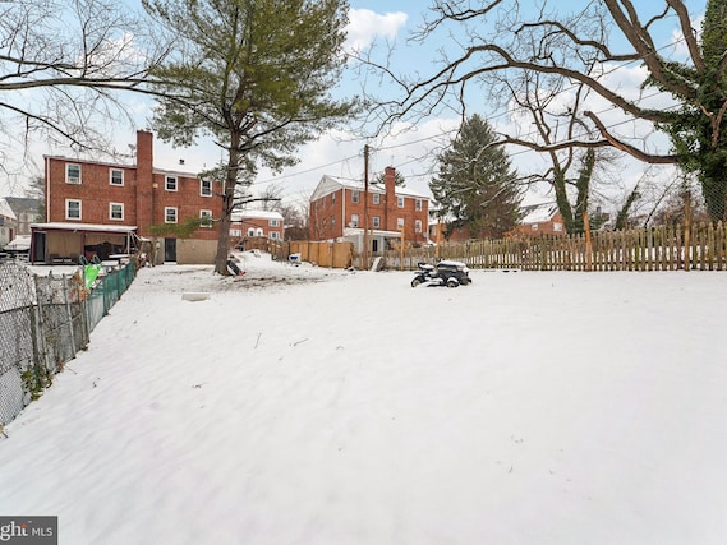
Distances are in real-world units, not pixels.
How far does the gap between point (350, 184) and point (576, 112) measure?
23468 millimetres

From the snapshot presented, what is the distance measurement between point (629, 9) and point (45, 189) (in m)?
33.6

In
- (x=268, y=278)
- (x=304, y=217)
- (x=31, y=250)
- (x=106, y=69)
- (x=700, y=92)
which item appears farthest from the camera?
(x=304, y=217)

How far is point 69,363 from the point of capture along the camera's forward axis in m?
5.92

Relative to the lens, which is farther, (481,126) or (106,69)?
(481,126)

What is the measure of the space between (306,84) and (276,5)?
10.3 ft

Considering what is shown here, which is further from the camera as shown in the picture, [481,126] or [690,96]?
[481,126]

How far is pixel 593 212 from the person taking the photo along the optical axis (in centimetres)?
2414

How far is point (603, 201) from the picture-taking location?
20067mm

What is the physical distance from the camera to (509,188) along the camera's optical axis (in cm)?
1965

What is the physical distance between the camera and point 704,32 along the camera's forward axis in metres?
9.76

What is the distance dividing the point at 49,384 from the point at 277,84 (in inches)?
471

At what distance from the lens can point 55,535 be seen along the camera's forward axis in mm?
2428

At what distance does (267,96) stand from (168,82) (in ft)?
29.6

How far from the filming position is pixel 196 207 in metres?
30.1

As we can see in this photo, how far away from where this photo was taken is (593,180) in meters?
18.0

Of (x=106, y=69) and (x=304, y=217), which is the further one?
(x=304, y=217)

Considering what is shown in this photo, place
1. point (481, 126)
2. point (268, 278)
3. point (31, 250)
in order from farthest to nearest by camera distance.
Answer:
point (481, 126), point (31, 250), point (268, 278)

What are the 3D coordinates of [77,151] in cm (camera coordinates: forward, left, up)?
(733, 561, 239)

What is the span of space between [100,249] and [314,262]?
1588 cm

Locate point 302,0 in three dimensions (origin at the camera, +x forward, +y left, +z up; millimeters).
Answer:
(13894, 2315, 10415)

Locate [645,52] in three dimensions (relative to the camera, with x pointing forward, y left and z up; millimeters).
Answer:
(9027, -7323, 5695)

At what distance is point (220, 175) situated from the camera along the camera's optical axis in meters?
18.5
